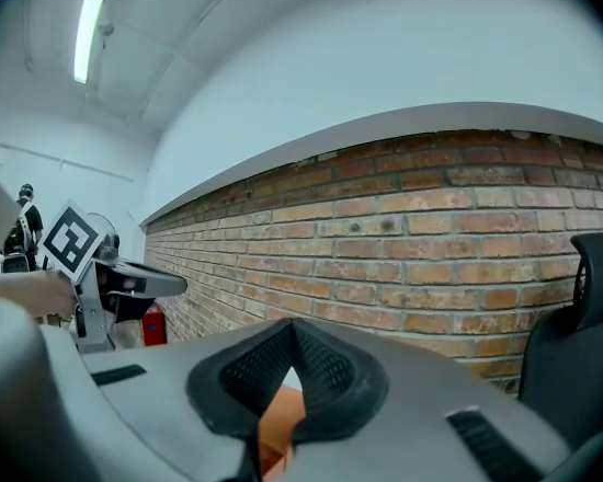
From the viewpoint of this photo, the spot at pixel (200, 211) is 0.874 m away.
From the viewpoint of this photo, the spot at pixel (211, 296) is 0.740 m away.
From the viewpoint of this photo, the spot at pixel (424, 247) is 0.331 m away.
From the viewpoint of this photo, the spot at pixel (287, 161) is 0.485 m away.
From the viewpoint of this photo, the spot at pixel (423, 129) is 0.292 m away.
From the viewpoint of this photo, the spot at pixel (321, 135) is 0.365 m away.
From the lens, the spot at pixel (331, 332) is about 0.092 m away.
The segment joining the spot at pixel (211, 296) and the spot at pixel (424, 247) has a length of 0.872 m.
